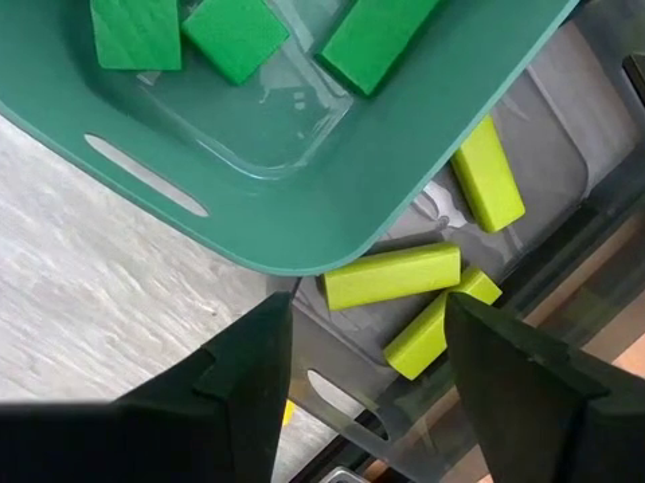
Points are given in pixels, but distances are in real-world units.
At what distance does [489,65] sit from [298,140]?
9.5cm

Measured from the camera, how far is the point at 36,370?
0.232 m

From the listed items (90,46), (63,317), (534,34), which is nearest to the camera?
(534,34)

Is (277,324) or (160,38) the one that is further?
(160,38)

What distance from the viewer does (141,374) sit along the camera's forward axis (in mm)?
246

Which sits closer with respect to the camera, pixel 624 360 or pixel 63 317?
pixel 63 317

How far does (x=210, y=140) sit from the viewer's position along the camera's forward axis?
0.681ft

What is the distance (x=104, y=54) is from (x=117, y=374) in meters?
0.169

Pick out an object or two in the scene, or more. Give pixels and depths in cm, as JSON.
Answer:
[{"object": "grey tray", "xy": [563, 161], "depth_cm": 25.8}]

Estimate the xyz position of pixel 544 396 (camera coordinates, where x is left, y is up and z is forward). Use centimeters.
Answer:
(-3.3, -2.3, 6.5)

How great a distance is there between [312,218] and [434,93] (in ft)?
0.230

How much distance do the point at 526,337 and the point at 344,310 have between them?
186 millimetres

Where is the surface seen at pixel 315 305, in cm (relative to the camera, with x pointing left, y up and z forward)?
(0.4, -3.7, 25.6)

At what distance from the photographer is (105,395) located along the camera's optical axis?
0.807ft

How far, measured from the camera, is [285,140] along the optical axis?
0.707 ft

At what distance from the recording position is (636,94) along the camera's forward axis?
23.4 centimetres

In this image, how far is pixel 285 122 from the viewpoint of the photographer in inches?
8.38

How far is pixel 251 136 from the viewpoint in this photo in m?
0.211
